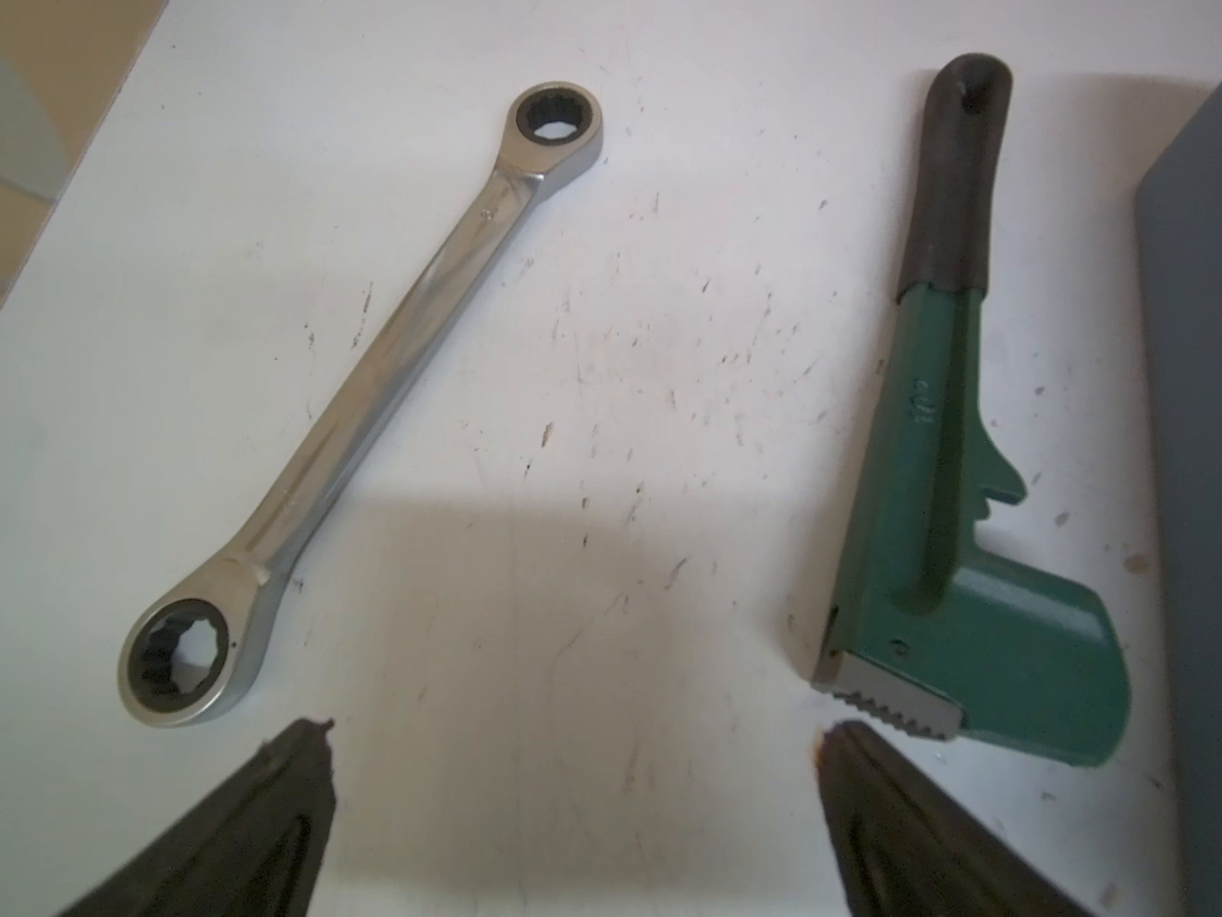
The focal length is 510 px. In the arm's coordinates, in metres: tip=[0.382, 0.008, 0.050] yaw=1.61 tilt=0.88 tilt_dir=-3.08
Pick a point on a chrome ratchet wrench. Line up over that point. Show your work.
Chrome ratchet wrench: at (364, 397)
Where the gripper would land: (582, 731)
Gap right in the image ≈ -0.069 m
Gap up in the image ≈ 0.089 m
Image right, in the arm's axes = (cos(yaw), sin(yaw)) = (cos(1.61), sin(1.61)) = (-0.039, 0.999)
Image up, in the arm's axes = (-sin(yaw), cos(yaw)) = (-0.999, -0.039)
Move = gap right · image right + gap up · image up = -0.069 · (-0.039, 0.999) + 0.089 · (-0.999, -0.039) = (-0.086, -0.072) m
New position = tip + move = (0.382, 0.008) + (-0.086, -0.072) = (0.296, -0.064) m
Length of the move = √((-0.086)² + (-0.072)²) = 0.112 m
Lined up before moving (within 0.02 m)? 0.112 ≥ 0.02, so no
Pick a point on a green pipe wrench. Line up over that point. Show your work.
Green pipe wrench: at (943, 476)
Where the gripper would land: (582, 731)
Gap right in the image ≈ 0.096 m
Gap up in the image ≈ 0.057 m
Image right, in the arm's axes = (cos(yaw), sin(yaw)) = (cos(1.61), sin(1.61)) = (-0.039, 0.999)
Image up, in the arm's axes = (-sin(yaw), cos(yaw)) = (-0.999, -0.039)
Move = gap right · image right + gap up · image up = 0.096 · (-0.039, 0.999) + 0.057 · (-0.999, -0.039) = (-0.061, 0.094) m
New position = tip + move = (0.382, 0.008) + (-0.061, 0.094) = (0.321, 0.102) m
Length of the move = √((-0.061)² + 0.094²) = 0.112 m
Lined up before moving (within 0.02 m)? 0.112 ≥ 0.02, so no
